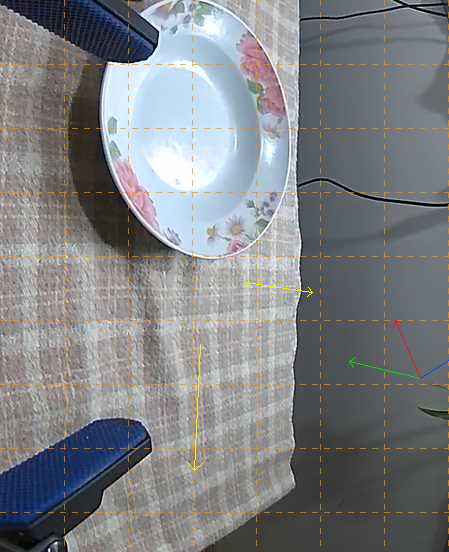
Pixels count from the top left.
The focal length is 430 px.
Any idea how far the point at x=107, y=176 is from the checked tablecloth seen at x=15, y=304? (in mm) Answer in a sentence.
The 3D distance between the point at x=107, y=176 and the checked tablecloth seen at x=15, y=304 comes to 95 millimeters.

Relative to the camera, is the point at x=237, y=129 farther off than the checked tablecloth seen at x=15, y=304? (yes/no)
yes

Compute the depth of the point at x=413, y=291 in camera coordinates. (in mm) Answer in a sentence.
From the viewpoint of this photo, the point at x=413, y=291 is 489 millimeters away.

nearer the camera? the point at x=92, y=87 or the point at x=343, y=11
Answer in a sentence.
Of the point at x=92, y=87 and the point at x=343, y=11, the camera is closer to the point at x=92, y=87.

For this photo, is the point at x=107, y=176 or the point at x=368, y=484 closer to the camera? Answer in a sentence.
When the point at x=107, y=176 and the point at x=368, y=484 are compared by distance to the camera, the closer is the point at x=107, y=176.

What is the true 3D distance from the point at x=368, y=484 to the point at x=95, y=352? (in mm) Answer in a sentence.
Taking depth into account, the point at x=368, y=484 and the point at x=95, y=352 are 462 millimeters apart.

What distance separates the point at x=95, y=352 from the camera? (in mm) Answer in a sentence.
The range from the camera to the point at x=95, y=352 is 253 millimeters.

